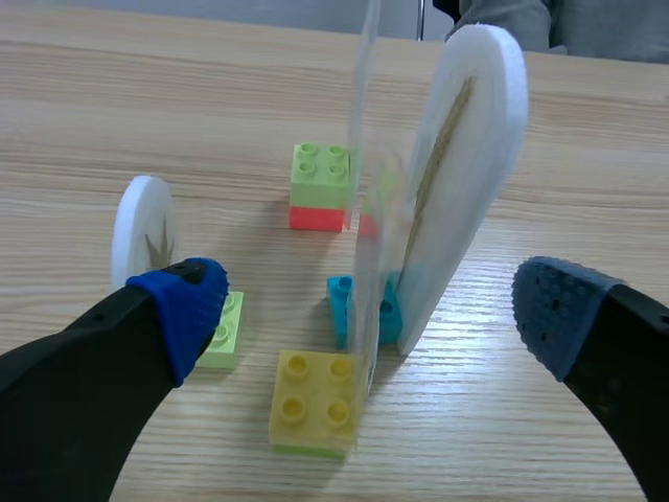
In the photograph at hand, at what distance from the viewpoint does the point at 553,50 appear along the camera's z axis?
1.879 ft

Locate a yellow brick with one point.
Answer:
(315,402)

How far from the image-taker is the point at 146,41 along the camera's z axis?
36.5cm

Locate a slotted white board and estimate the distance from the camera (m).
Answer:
[491,126], 0.106 m

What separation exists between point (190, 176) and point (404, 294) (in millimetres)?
169

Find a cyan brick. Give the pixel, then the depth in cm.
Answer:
(341,307), 19.9 cm

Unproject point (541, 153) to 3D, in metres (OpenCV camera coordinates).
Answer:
(0.161, -0.084, 0.322)

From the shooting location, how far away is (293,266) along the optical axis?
0.237m

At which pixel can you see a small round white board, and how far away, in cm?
[141, 231], 14.0 cm

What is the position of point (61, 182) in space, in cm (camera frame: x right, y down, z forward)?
(-17.5, -4.9, 25.7)

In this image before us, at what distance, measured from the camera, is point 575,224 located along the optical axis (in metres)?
0.279

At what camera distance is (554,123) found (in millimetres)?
349

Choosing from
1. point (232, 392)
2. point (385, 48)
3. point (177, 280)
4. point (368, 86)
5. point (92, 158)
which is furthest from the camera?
point (385, 48)

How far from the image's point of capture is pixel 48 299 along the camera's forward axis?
8.26 inches

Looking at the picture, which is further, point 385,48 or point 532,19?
point 532,19

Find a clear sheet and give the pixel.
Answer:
(366, 188)

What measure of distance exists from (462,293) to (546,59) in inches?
12.60

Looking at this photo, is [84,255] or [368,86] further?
[368,86]

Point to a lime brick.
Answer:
(225,329)

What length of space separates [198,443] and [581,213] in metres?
0.279

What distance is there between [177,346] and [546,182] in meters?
0.292

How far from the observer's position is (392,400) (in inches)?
7.74

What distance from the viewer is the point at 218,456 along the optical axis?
6.88 inches
